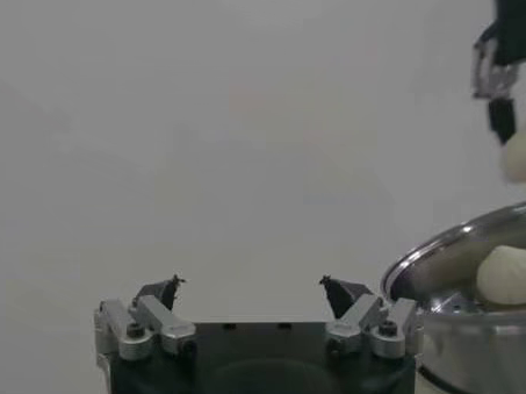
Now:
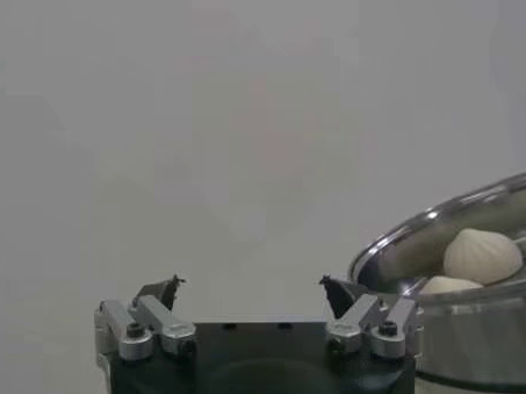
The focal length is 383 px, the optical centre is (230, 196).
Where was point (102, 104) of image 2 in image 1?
[134, 109]
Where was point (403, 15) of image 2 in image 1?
[436, 26]
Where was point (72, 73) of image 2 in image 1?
[105, 79]
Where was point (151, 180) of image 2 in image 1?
[179, 186]
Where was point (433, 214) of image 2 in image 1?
[468, 228]
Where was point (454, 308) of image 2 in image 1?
[497, 328]
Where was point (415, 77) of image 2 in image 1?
[446, 88]
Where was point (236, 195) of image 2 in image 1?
[263, 203]
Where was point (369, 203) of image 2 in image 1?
[397, 214]
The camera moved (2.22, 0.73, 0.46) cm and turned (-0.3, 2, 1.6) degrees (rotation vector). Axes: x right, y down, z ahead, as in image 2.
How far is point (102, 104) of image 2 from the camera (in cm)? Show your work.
In image 1: (134, 109)
Lens distortion: small
Corrected for the turn = (134, 109) rotated by (0.3, -2, -1.6) degrees = (117, 109)
Shift in x = 117 - 102 = 15 px
Pixels from centre = 117 - 230 = -113 px
Depth = (focal length * move right - pixels from centre * move ahead) / shift = (383 * 2.22 - (-113) * 0.46) / 15 = (850.26 - (-51.98)) / 15 = 902.24 / 15 = 60.1 cm
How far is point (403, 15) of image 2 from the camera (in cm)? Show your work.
In image 1: (436, 26)
Lens distortion: small
Corrected for the turn = (436, 26) rotated by (0.3, -2, -1.6) degrees = (415, 21)
Shift in x = 415 - 403 = 12 px
Pixels from centre = 415 - 230 = 185 px
Depth = (focal length * move right - pixels from centre * move ahead) / shift = (383 * 2.22 - 185 * 0.46) / 12 = (850.26 - 85.1) / 12 = 765.16 / 12 = 63.8 cm
